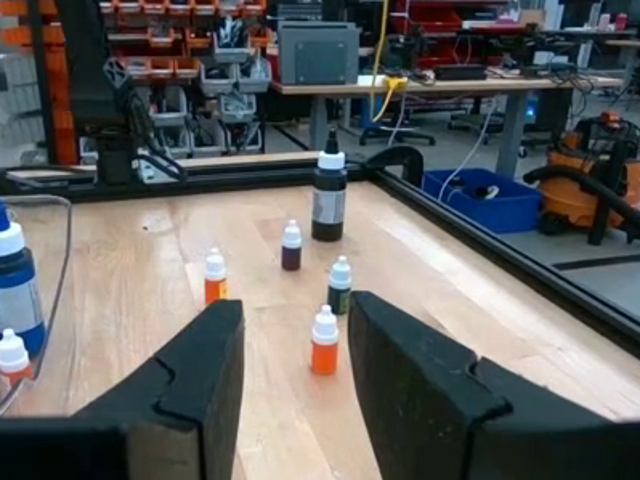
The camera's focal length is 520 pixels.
(1) A point further along the ray from the tiny orange food coloring bottle at (324, 331) past the small food coloring bottle at (217, 267) lies on which side of the small food coloring bottle at (217, 267), left or right?
Solution: Left.
(2) If the centre marker had to be moved to sit on the small food coloring bottle at (217, 267), should the marker go left or right?
Solution: Left.
(3) In the camera view, which side of the tiny orange food coloring bottle at (324, 331), left or right, faces away from the gripper?
Solution: Right.
